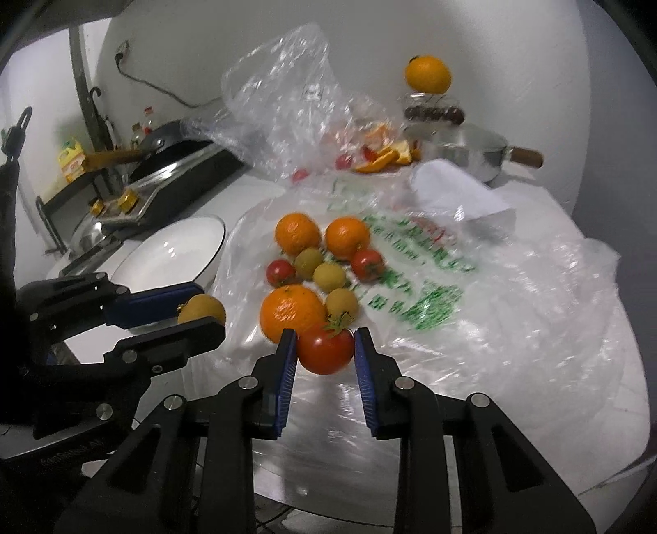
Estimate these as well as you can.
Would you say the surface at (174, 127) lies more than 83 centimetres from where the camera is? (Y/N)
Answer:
N
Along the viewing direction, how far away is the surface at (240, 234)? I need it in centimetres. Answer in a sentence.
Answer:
Relative to the camera, the surface at (240, 234) sits at a depth of 21 centimetres.
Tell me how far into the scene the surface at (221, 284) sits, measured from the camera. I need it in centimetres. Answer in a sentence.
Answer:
Relative to the camera, the surface at (221, 284) sits at a depth of 19 centimetres.
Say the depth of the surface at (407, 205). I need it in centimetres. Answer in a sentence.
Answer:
The depth of the surface at (407, 205) is 19 centimetres.
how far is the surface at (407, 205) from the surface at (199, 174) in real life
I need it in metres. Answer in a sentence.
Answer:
The surface at (199, 174) and the surface at (407, 205) are 0.39 metres apart.
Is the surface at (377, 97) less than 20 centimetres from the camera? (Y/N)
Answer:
N
